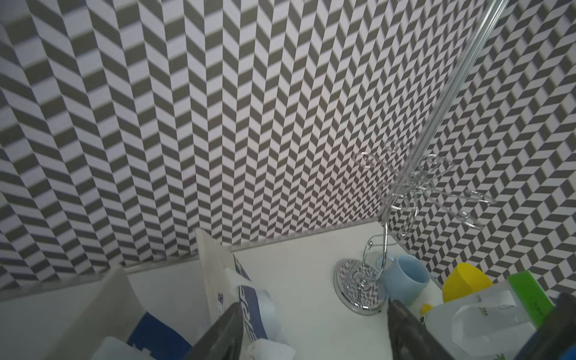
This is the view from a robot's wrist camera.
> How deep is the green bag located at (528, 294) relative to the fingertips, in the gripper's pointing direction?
15.1 cm.
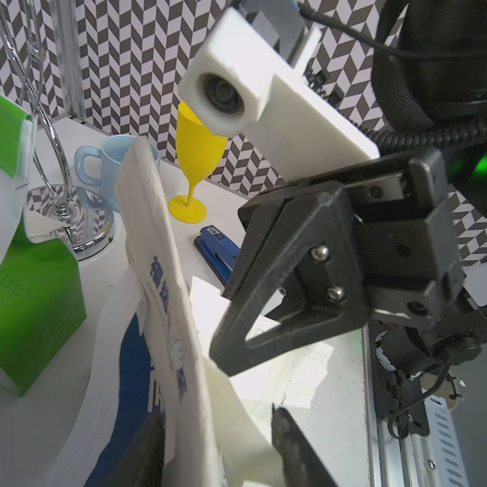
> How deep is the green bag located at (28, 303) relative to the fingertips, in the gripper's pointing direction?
12.7 cm.
